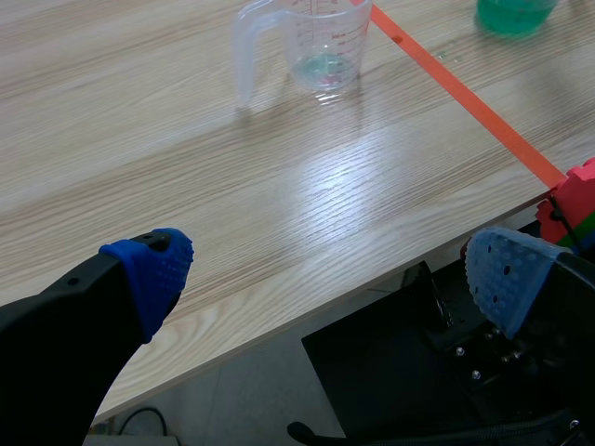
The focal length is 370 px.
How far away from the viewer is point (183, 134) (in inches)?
13.83

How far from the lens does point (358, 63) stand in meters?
0.356

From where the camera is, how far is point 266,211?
303 mm

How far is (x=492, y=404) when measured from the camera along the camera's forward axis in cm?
40.8

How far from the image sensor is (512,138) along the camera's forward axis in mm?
321

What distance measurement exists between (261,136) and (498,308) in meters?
0.283

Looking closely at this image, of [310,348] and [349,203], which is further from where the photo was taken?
[310,348]

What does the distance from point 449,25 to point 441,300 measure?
12.57 inches

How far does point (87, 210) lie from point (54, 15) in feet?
1.095

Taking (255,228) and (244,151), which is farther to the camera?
(244,151)

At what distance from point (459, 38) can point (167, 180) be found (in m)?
0.341

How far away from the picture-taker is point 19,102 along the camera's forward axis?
39.0cm

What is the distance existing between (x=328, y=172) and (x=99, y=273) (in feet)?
0.834

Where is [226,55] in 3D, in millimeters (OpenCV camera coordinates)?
(-83, -196, 407)

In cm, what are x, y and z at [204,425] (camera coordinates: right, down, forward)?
(-22.4, 45.5, 84.4)

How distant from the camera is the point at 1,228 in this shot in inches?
12.27

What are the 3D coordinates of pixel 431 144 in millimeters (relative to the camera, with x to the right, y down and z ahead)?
(117, -76, 325)

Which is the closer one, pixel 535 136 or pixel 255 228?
pixel 255 228

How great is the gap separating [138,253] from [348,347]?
41.4 centimetres

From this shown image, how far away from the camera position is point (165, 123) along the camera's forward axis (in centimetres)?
36.1

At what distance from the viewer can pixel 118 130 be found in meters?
0.360

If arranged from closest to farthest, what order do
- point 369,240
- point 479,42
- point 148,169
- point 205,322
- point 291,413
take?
point 205,322
point 369,240
point 148,169
point 479,42
point 291,413

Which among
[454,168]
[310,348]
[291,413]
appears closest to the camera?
[454,168]
